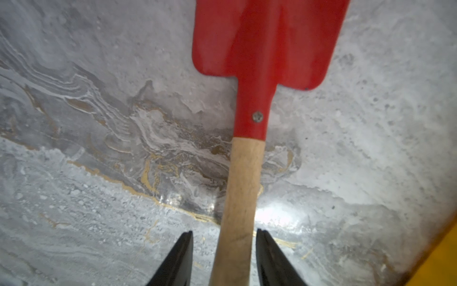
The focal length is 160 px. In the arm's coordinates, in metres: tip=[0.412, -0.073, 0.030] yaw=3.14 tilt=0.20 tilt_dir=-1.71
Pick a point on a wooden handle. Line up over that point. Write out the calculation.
Wooden handle: pixel (232, 259)
Where the gripper would land: (224, 236)
Offset right in the picture ≈ 0.004 m
Offset up in the picture ≈ 0.008 m (measured in the arm's xy plane; from this camera angle, the point appears below the landing spot)
Picture right, in the arm's axes = (cos(yaw), sin(yaw)) = (cos(3.14), sin(3.14)) = (-1.000, 0.002)
Picture up, in the arm's axes = (-sin(yaw), cos(yaw)) = (-0.002, -1.000)
Move = offset right × picture right + offset up × picture up = 0.004 × (-1.000, 0.002) + 0.008 × (-0.002, -1.000) = (-0.004, -0.008) m
Target = tip + move = (0.412, -0.073) + (-0.004, -0.008) = (0.408, -0.081) m
Length of the move = √((-0.004)² + (-0.008)²) = 0.009 m
Lined up already (within 0.02 m)? 0.009 < 0.02, so yes
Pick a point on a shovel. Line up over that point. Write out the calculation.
Shovel: pixel (265, 42)
Where the gripper would land: (224, 236)
Offset right in the picture ≈ 0.020 m
Offset up in the picture ≈ 0.098 m
Picture right, in the arm's axes = (cos(yaw), sin(yaw)) = (cos(3.14), sin(3.14)) = (-1.000, 0.002)
Picture up, in the arm's axes = (-sin(yaw), cos(yaw)) = (-0.002, -1.000)
Move = offset right × picture right + offset up × picture up = 0.020 × (-1.000, 0.002) + 0.098 × (-0.002, -1.000) = (-0.020, -0.098) m
Target = tip + move = (0.412, -0.073) + (-0.020, -0.098) = (0.392, -0.171) m
Length of the move = √((-0.020)² + (-0.098)²) = 0.100 m
Lined up already (within 0.02 m)? 0.100 ≥ 0.02, so no
